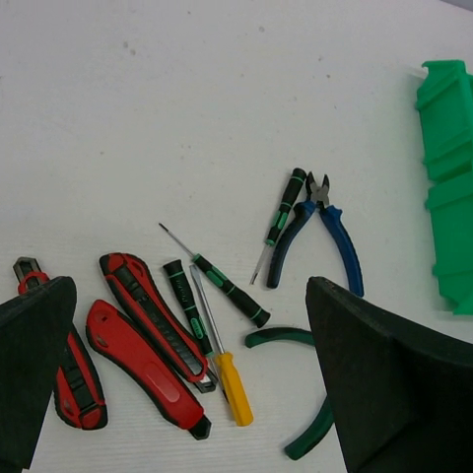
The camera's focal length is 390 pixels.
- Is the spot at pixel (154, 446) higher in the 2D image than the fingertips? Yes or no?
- no
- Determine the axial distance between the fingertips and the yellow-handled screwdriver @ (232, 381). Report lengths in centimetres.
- 4.4 centimetres
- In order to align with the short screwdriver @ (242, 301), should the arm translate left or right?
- right
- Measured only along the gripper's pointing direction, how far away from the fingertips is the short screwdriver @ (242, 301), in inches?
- 4.5 inches
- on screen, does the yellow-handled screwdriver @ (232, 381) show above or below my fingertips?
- below
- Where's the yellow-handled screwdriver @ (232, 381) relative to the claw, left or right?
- right
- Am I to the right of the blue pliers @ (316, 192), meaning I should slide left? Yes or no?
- no
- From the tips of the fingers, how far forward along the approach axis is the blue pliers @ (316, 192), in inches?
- 9.4 inches
